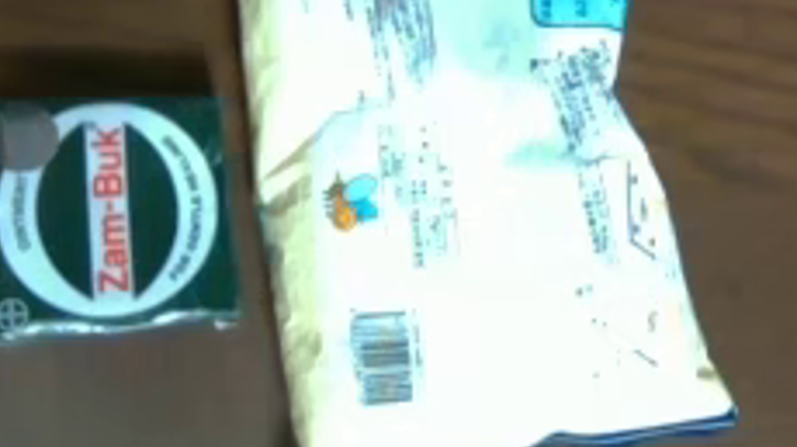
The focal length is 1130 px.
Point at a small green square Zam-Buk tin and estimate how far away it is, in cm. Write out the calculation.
Position in the image: (109, 168)
Endpoints: (106, 100), (115, 329)
Size in pixels = √((115 − 106)² + (329 − 100)²) = 229 px
True size ≈ 6.0 cm
Distance from the camera = focal length × true size / size in pixels = 1130 × 6.0 / 229 = 29.6 cm
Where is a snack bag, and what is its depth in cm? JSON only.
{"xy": [493, 337], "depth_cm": 30.5}
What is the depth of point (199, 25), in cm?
33.5
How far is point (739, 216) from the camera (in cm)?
38.7
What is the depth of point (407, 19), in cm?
29.9
